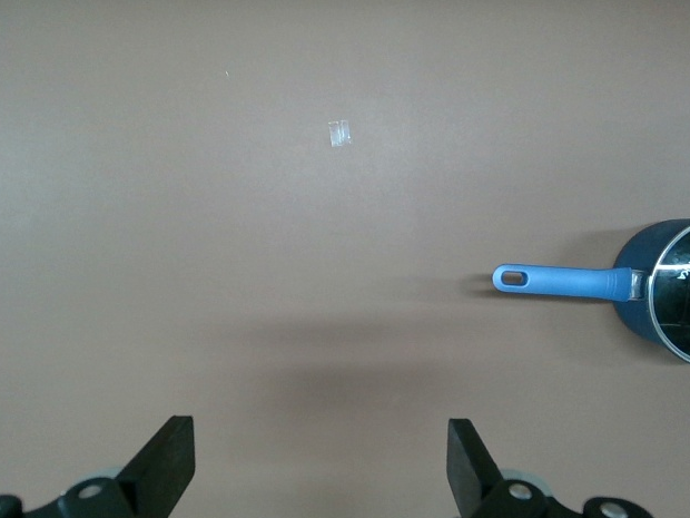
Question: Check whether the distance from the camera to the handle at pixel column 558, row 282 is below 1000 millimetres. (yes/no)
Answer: yes

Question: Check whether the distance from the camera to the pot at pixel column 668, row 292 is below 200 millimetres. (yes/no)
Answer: no

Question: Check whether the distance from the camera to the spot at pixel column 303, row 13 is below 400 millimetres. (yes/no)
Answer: no

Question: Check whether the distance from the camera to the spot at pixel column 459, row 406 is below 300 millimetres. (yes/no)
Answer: no

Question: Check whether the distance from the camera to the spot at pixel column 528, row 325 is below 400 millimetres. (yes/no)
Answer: no

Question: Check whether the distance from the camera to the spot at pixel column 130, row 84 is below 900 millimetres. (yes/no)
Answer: yes

